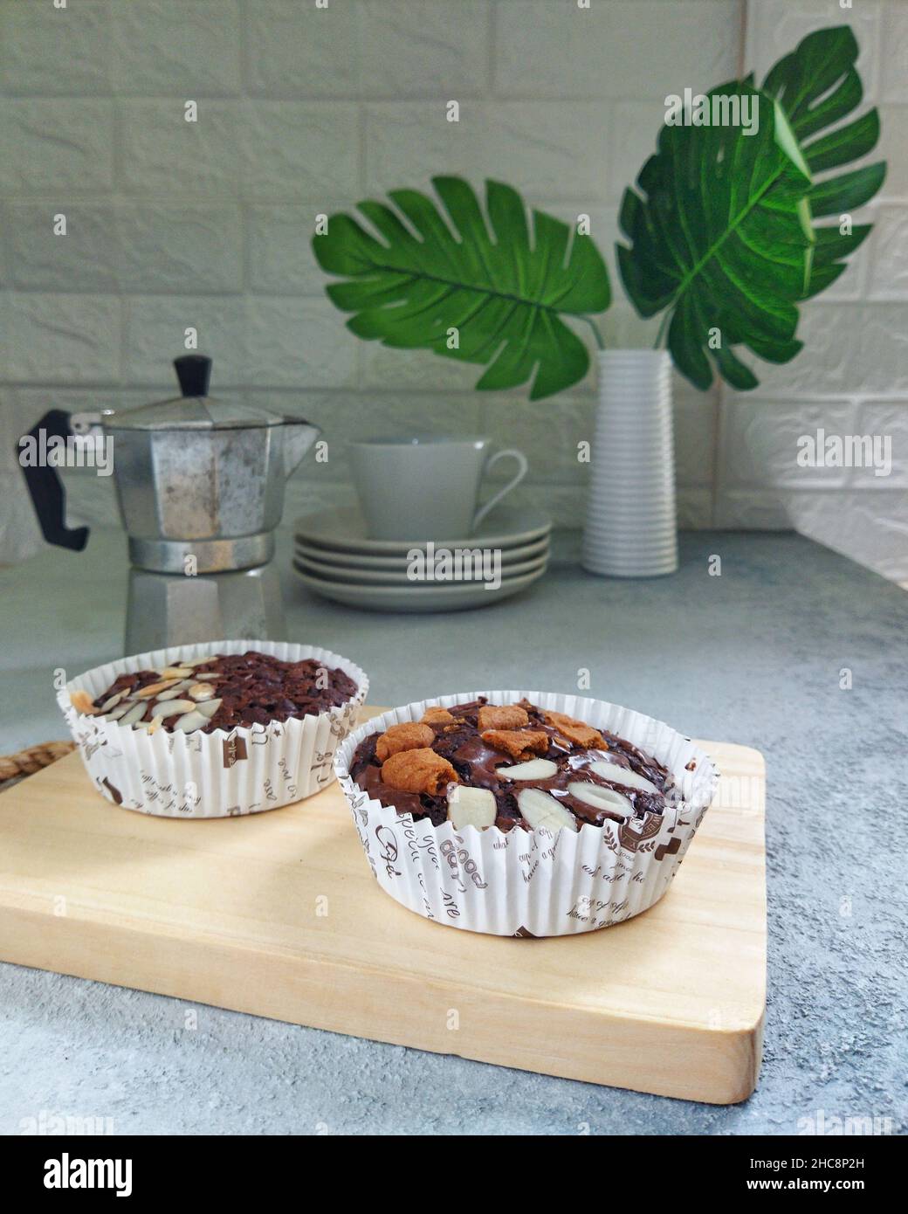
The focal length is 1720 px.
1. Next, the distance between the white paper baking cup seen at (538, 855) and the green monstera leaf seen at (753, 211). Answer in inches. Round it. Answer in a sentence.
The segment joining the white paper baking cup seen at (538, 855) and the green monstera leaf seen at (753, 211) has a length of 20 in.
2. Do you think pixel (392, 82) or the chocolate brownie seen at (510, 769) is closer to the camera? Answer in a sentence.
Comparing pixel (392, 82) with the chocolate brownie seen at (510, 769), the nearer to the camera is the chocolate brownie seen at (510, 769).
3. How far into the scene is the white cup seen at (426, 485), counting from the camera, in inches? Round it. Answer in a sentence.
The white cup seen at (426, 485) lies at roughly 35 in from the camera.
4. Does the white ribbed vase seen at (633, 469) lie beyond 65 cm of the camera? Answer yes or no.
Yes.
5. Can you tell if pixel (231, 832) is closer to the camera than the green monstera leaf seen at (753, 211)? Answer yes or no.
Yes.
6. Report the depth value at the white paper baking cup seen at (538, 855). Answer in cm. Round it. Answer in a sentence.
In this image, the depth of the white paper baking cup seen at (538, 855) is roughly 51 cm.
